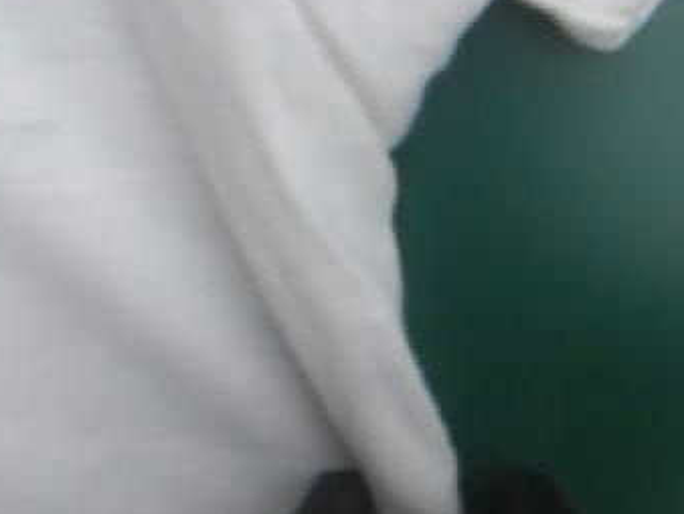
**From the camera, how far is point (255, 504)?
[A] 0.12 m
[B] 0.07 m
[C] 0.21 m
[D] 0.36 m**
A

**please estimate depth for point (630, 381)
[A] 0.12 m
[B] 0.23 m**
A

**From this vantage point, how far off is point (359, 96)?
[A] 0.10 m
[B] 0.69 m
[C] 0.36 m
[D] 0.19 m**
A

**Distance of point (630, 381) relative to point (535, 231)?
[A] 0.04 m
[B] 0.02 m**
B

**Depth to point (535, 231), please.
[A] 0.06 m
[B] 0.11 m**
B

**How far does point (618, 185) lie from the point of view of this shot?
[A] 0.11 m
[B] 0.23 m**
A

